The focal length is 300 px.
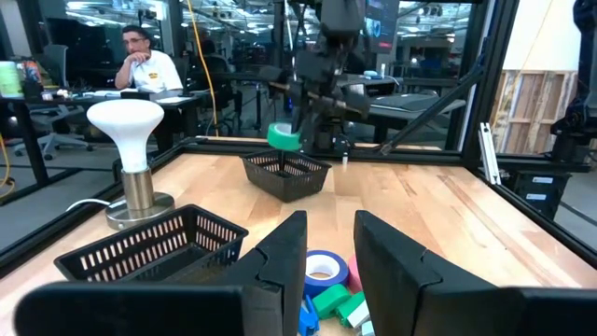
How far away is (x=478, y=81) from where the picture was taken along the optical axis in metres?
0.69

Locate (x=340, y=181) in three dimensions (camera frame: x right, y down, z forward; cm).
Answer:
(8.5, 2.1, 64.8)

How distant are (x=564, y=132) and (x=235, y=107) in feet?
10.16

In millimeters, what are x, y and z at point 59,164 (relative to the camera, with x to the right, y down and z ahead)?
(-2608, -87, 3220)

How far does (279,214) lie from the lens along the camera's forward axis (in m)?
0.51

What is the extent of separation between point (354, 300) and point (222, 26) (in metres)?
3.59

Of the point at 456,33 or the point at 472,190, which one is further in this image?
the point at 456,33

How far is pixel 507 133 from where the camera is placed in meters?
3.54

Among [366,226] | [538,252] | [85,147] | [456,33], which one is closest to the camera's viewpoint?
[366,226]

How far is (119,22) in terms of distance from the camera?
3237 mm

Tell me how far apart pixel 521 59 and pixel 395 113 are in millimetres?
3222

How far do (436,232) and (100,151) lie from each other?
13.605 ft

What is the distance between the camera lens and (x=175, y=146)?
79.7 cm

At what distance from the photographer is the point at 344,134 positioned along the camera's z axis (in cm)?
79.1

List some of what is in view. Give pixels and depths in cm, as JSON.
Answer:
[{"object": "blue roll", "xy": [325, 272], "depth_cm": 34.6}]

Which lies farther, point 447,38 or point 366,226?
point 447,38

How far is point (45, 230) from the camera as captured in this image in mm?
412

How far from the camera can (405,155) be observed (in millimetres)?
783
